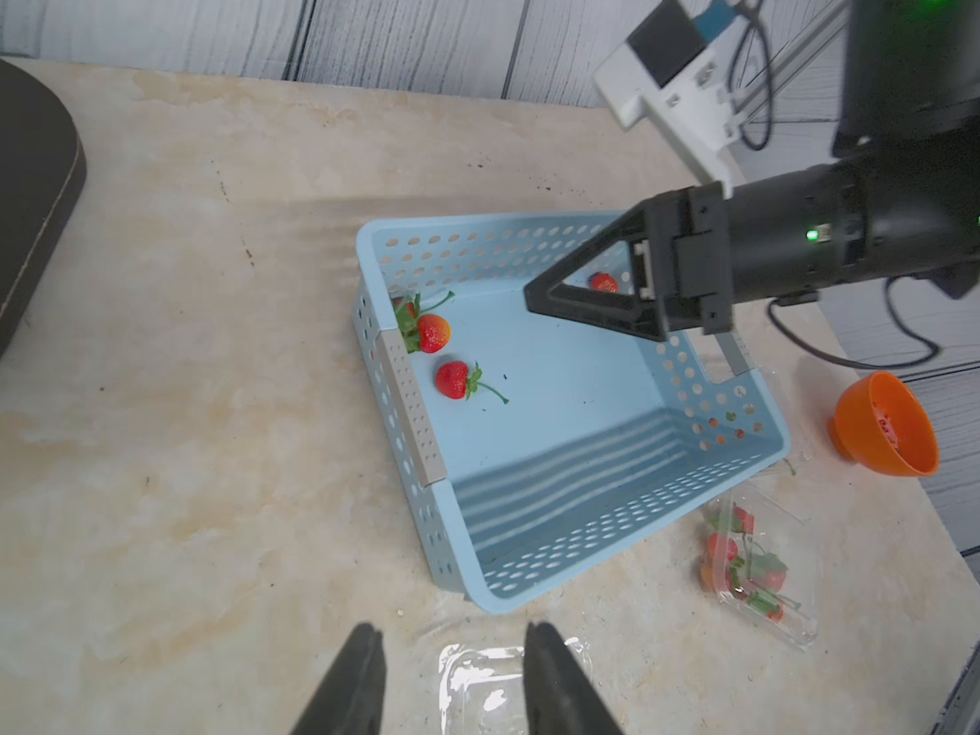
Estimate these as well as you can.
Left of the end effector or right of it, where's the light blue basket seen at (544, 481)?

right

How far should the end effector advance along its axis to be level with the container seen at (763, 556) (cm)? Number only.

20.9

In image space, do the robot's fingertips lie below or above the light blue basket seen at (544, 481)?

below

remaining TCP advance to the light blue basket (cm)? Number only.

20.1

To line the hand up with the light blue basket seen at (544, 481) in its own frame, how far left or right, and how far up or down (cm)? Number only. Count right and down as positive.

8.1, 12.8

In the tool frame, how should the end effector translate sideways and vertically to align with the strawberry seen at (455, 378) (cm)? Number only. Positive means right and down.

1.4, 5.6

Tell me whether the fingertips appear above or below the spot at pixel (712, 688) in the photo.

above

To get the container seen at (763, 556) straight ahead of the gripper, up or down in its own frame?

down

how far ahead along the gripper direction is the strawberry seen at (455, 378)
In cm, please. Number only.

21.6

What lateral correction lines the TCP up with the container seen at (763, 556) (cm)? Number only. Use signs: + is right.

27.4

